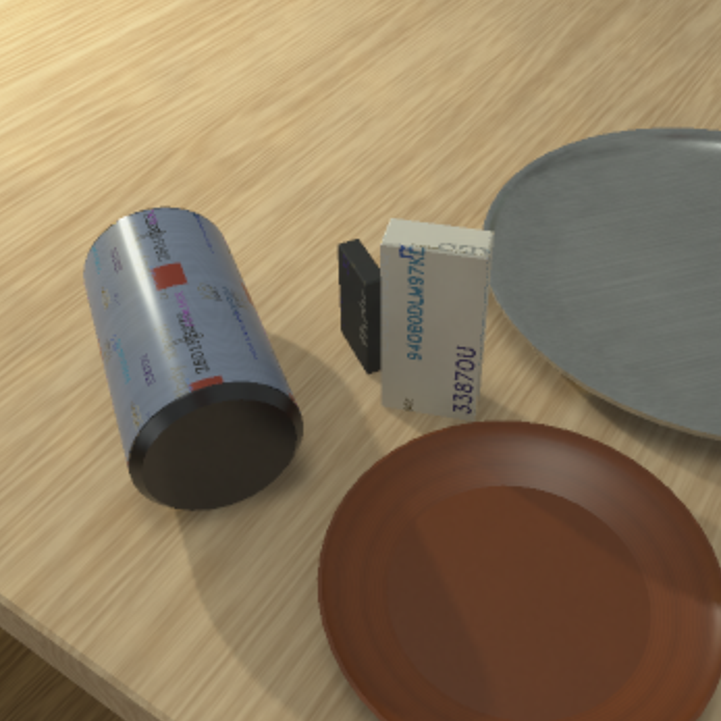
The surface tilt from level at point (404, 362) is 90 deg.
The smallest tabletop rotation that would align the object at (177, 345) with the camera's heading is 19 deg.
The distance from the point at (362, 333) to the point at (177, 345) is 9 cm.
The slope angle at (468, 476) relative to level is 20 deg.
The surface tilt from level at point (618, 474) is 28 deg.
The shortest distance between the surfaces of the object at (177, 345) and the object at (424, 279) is 4 cm.
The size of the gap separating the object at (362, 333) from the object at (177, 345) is 4 cm.
